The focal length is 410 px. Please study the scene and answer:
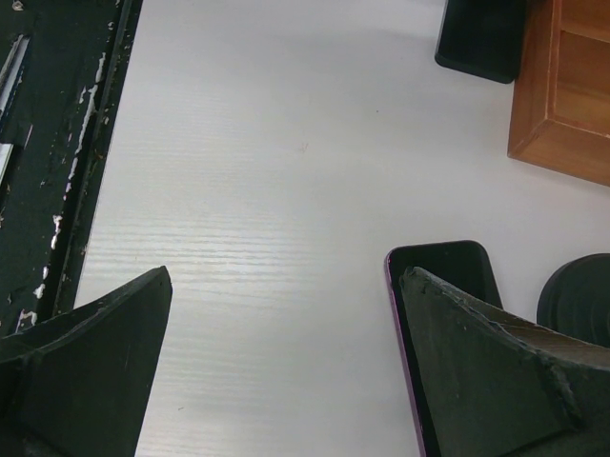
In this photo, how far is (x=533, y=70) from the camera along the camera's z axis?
1.072 ft

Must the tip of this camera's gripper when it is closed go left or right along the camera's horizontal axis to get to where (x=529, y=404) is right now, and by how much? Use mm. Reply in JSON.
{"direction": "right", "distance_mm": 46}

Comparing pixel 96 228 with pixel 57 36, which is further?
pixel 57 36

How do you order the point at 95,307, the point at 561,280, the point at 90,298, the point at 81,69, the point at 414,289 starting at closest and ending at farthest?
the point at 95,307
the point at 414,289
the point at 90,298
the point at 561,280
the point at 81,69

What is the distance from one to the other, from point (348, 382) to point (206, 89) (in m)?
0.240

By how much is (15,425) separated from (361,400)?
0.213 metres

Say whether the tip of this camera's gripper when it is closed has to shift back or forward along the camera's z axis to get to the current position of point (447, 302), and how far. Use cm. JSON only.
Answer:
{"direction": "back", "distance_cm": 3.9}

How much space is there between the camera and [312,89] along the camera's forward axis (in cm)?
33.3

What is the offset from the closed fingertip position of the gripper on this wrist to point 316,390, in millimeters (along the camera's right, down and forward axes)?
(14, 81, 98)

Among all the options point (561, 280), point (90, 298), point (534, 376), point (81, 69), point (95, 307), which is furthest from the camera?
point (81, 69)

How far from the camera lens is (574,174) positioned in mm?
322

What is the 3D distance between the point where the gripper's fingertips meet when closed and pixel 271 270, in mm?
125

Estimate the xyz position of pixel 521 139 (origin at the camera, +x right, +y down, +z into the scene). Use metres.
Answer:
(0.161, -0.066, 0.310)

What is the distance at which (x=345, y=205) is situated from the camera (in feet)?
0.972

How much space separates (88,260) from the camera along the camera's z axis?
0.265 metres

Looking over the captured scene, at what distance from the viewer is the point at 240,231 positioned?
11.07 inches

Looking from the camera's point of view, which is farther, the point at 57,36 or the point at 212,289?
the point at 57,36

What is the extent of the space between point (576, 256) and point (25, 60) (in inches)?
17.37

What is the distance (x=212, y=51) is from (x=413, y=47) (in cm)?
17.3

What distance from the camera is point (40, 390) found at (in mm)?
71

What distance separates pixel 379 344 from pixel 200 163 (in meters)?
0.177

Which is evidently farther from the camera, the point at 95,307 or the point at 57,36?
the point at 57,36

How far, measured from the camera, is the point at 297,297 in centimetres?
26.8

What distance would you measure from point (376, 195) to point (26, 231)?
24.2cm

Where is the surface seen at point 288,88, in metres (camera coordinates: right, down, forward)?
(-0.014, -0.113, 0.331)

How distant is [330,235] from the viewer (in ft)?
0.940

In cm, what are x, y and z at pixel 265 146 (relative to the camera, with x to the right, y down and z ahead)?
(-3.0, -6.2, 30.9)
